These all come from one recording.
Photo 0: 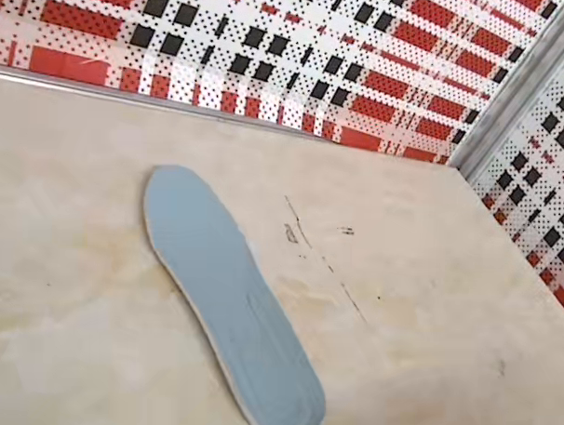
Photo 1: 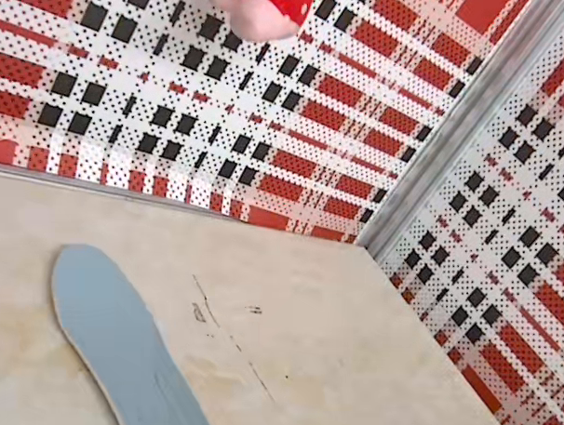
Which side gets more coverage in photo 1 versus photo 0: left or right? Right
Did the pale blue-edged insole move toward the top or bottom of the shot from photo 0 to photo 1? Bottom
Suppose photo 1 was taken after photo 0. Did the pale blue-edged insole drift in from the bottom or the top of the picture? The top
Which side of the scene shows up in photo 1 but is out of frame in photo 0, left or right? Right
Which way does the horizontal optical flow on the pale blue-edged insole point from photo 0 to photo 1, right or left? Left
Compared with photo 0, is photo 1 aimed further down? No
